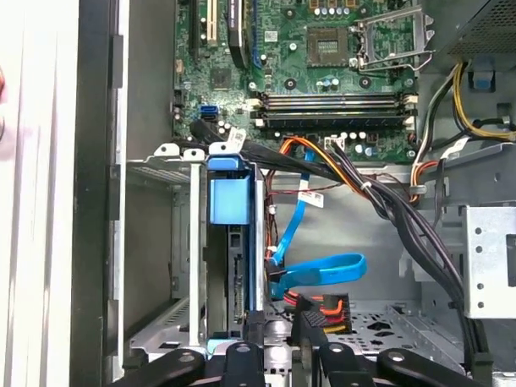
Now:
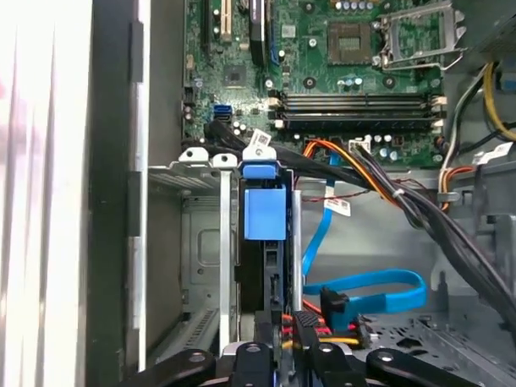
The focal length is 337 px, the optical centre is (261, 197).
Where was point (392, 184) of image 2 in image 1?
[360, 177]
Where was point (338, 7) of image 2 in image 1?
[317, 12]
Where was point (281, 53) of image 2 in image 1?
[263, 57]
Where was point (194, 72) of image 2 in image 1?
[183, 75]
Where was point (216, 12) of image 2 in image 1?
[203, 19]
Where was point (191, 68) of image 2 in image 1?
[181, 72]
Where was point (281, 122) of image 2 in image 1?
[261, 121]
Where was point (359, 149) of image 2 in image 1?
[334, 146]
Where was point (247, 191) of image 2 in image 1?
[213, 181]
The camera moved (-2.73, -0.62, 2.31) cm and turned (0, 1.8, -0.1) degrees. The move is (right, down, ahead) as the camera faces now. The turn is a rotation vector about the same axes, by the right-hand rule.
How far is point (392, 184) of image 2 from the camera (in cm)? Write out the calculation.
In image 1: (360, 177)
Lens distortion: small
Without the rotation = (360, 177) rotated by (0, -1.8, 0.1) degrees = (349, 177)
Shift in x = 349 − 392 = -43 px
Pixels from centre = 349 − 261 = 88 px
Depth = (focal length × move right − pixels from centre × move ahead) ÷ shift = (337 × (-2.73) − 88 × 2.31) ÷ (-43) = (-920.01 − 203.28) ÷ (-43) = -1123.29 ÷ (-43) = 26.1 cm
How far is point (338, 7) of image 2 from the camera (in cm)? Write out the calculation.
In image 1: (317, 12)
Lens distortion: small
Without the rotation = (317, 12) rotated by (0, -1.8, 0.1) degrees = (306, 13)
Shift in x = 306 − 338 = -32 px
Pixels from centre = 306 − 261 = 45 px
Depth = (focal length × move right − pixels from centre × move ahead) ÷ shift = (337 × (-2.73) − 45 × 2.31) ÷ (-32) = (-920.01 − 103.95) ÷ (-32) = -1023.96 ÷ (-32) = 32.0 cm
